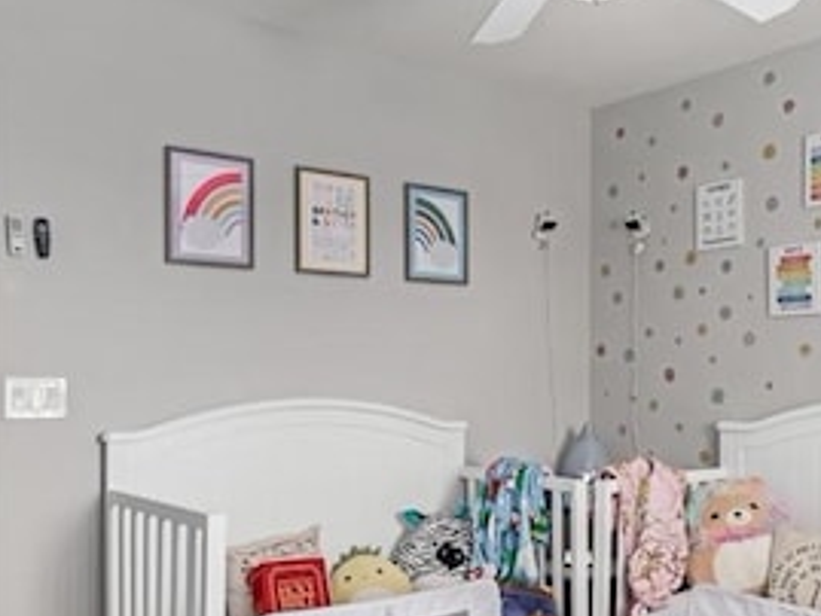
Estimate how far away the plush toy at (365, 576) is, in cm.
292.2
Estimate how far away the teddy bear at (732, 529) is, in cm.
295.5
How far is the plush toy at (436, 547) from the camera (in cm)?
318.4
